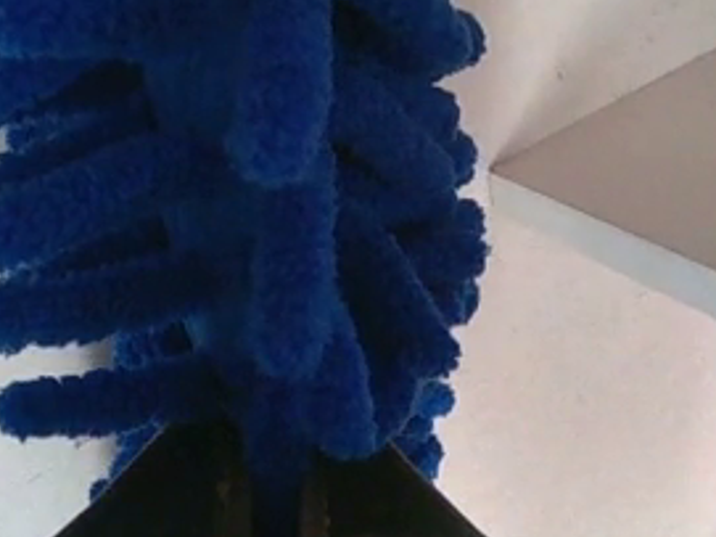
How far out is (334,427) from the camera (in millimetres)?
95

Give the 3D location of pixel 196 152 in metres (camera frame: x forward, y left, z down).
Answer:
(0.091, 0.014, -0.010)

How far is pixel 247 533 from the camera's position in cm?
8.3

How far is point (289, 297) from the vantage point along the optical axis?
8.8 cm

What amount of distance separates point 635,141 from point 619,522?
0.461 feet

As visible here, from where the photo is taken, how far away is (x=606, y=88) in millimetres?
246

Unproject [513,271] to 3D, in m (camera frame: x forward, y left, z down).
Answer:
(0.251, -0.037, 0.001)

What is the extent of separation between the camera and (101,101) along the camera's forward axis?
0.096 metres

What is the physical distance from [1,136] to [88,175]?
8.0 cm

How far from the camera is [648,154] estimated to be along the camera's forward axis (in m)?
0.226

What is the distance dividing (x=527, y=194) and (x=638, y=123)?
1.37 inches

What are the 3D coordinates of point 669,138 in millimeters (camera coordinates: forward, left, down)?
(230, -68, -28)

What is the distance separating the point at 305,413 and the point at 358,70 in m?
0.034

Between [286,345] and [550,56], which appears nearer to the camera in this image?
[286,345]

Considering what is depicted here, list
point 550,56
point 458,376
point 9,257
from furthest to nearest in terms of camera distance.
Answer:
point 458,376 → point 550,56 → point 9,257

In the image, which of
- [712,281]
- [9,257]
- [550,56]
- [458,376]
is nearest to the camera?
[9,257]

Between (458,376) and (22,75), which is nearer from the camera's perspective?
(22,75)

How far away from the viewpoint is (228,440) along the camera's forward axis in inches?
3.87

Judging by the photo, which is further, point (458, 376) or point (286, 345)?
point (458, 376)

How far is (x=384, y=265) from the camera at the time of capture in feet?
0.348

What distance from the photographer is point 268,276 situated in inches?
3.49

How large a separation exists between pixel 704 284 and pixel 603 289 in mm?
83

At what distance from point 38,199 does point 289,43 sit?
0.084 ft
